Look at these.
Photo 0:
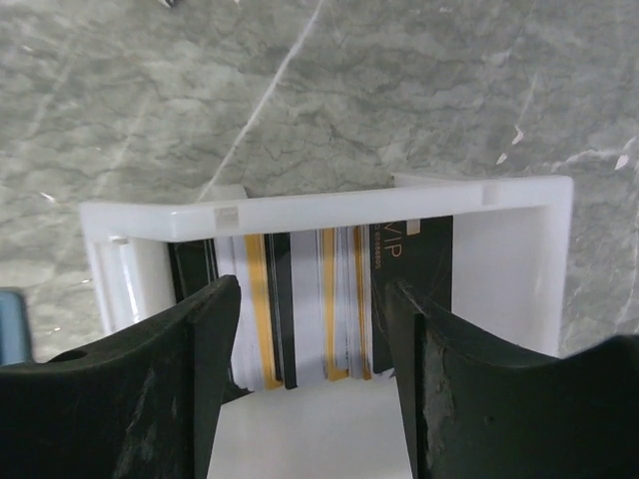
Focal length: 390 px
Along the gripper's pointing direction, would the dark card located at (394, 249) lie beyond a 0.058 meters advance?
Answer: Nope
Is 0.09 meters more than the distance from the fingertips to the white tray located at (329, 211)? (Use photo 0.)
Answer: Yep
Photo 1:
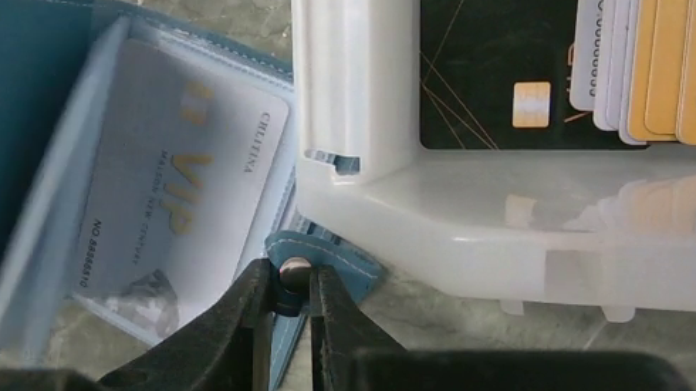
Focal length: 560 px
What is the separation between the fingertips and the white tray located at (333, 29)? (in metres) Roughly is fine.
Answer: 0.06
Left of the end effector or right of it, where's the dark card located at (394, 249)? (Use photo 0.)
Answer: right
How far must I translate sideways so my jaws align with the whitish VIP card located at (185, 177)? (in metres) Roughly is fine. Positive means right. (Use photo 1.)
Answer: -0.04
